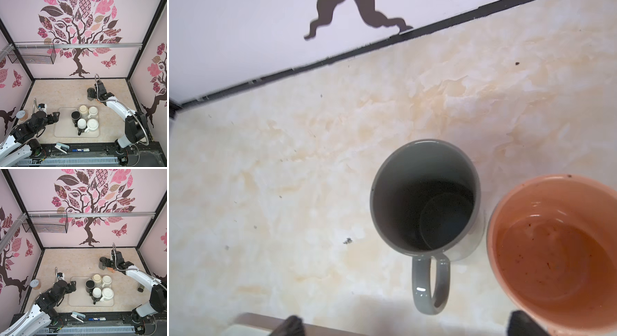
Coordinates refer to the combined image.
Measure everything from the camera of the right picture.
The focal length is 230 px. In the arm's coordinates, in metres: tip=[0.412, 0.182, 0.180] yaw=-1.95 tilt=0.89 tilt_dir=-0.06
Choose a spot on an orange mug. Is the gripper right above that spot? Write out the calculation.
Orange mug: pixel (572, 254)
Where the gripper would land: (461, 302)
Offset right in the picture: about 0.104 m
Offset up in the picture: about 0.039 m
Picture right, in the arm's axes = (cos(yaw), sin(yaw)) = (cos(-1.95), sin(-1.95)) = (-0.370, -0.929)
Picture up, in the arm's axes = (-sin(yaw), cos(yaw)) = (0.929, -0.370)
Move = offset right * picture right + offset up * picture up = 0.104 * (-0.370, -0.929) + 0.039 * (0.929, -0.370) = (-0.002, -0.111) m
Goal = tip + move = (0.412, 0.182) + (-0.002, -0.111) = (0.410, 0.071) m
Length of the move = sqrt((-0.002)^2 + (-0.111)^2) = 0.111 m
Lined up (within 0.02 m)? 0.111 >= 0.02, so no
